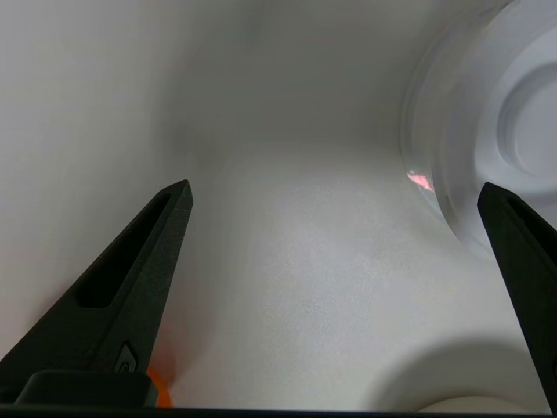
Please compute the straight-line distance between the point at (x=524, y=216) and the point at (x=96, y=196). (Unit: inches) Roughly is fine. Answer: 6 inches.
How far would I have to move to get from the white disc located at (x=542, y=122) to the point at (x=332, y=223) in a straight line? (Unit: inches) Roughly is fine. Answer: 4 inches.
Is the white disc located at (x=542, y=122) more than 10 inches from where the picture was taken? True or false? Answer: False.
Taking depth into account, what's the distance between the point at (x=383, y=213) and the point at (x=79, y=137)? (Unit: inches) Roughly is fine. Answer: 5 inches.
What's the as-the-crow-flies distance from the point at (x=116, y=18) to the point at (x=324, y=398)? (Unit: inches) Roughly is fine. Answer: 8 inches.
Which is further into the scene, the point at (x=96, y=196) or the point at (x=524, y=216)? Answer: The point at (x=96, y=196).
Find the distance between the point at (x=332, y=223) and the camera. (Unit: inches) Roughly is fine. Answer: 7 inches.
Which object has the greater depth, the point at (x=116, y=18) or the point at (x=383, y=213)? Answer: The point at (x=383, y=213).
